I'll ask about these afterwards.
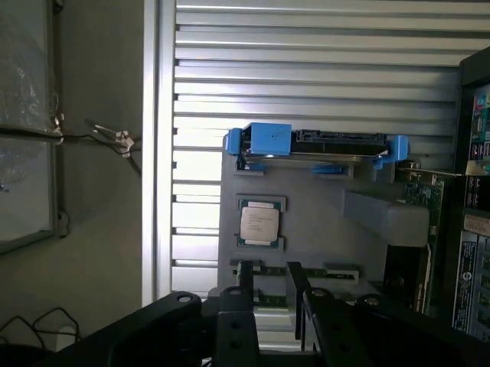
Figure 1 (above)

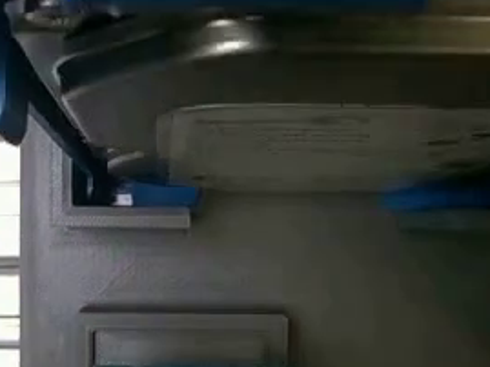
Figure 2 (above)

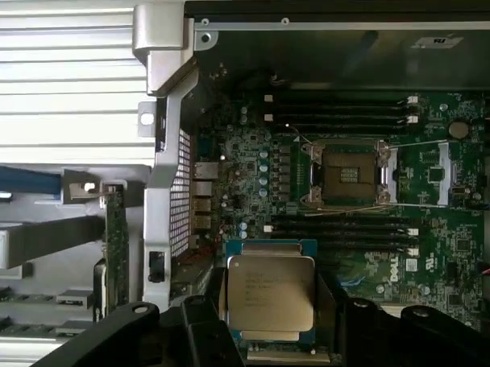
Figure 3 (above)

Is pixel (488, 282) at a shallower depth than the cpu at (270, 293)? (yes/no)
no
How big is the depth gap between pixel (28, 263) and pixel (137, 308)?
10.6 in
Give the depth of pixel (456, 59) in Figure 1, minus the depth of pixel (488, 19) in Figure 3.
5.8 in
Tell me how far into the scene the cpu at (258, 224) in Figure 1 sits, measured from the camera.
13.4 in
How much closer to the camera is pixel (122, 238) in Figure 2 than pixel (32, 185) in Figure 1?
34.0 in
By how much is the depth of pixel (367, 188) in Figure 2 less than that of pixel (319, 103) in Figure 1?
6.1 in
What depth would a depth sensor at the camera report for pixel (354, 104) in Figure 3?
13.5 in
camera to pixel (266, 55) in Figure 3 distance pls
9.8 in
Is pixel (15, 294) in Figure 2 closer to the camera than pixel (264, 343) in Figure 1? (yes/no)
yes
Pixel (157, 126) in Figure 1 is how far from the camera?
14.1 in
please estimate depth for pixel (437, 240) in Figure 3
13.2 in
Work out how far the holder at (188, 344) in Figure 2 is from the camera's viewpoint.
7.5 in
